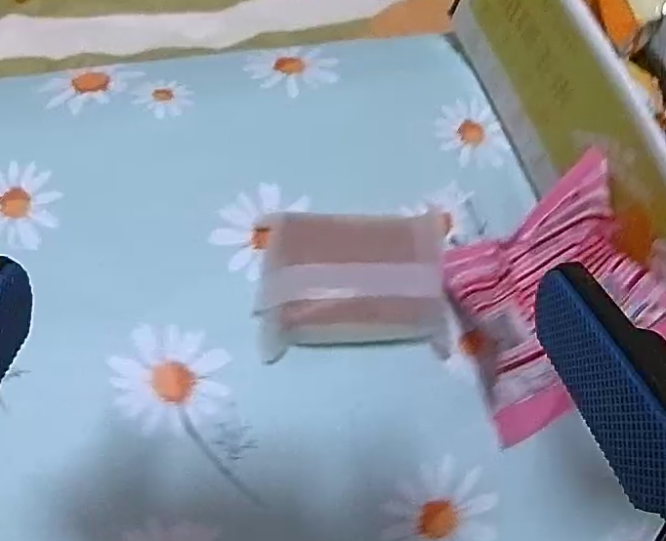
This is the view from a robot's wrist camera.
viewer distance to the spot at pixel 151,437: 0.290 m.
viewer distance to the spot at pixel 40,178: 0.317 m.
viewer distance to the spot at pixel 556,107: 0.330 m.
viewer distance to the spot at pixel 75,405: 0.285 m.
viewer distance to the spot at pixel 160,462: 0.287 m.
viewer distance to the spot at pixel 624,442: 0.086 m.
